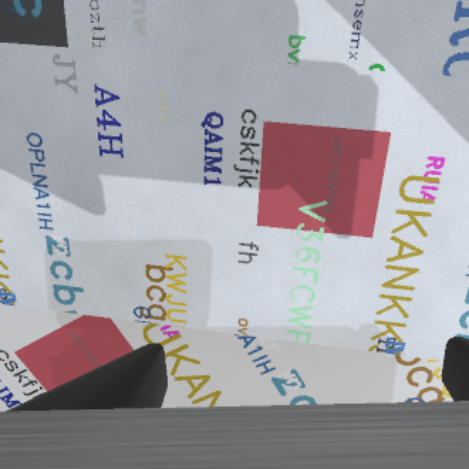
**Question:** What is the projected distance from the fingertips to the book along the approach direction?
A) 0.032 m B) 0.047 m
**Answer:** B

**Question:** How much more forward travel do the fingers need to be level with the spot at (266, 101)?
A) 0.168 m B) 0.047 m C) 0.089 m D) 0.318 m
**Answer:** B

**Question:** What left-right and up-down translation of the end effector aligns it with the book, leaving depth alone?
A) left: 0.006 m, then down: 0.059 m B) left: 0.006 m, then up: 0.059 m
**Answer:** B

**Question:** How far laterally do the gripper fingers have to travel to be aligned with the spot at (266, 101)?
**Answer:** Left: 0.010 m.

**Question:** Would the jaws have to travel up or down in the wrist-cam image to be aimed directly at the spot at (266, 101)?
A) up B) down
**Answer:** A

